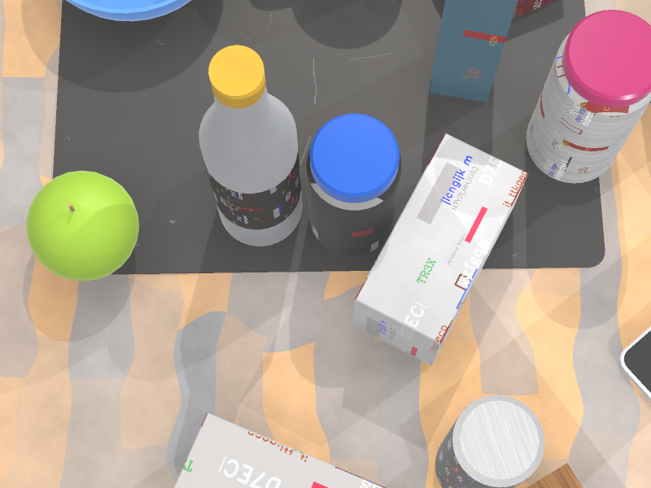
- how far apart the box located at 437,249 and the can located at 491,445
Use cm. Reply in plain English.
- Going straight from the box located at 437,249 to the can located at 491,445 covers 14.8 cm.
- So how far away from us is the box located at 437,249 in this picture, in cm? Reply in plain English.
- Measured from the camera, the box located at 437,249 is 79.6 cm away.
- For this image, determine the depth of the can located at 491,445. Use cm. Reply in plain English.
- From the look of it, the can located at 491,445 is 70.1 cm from the camera.
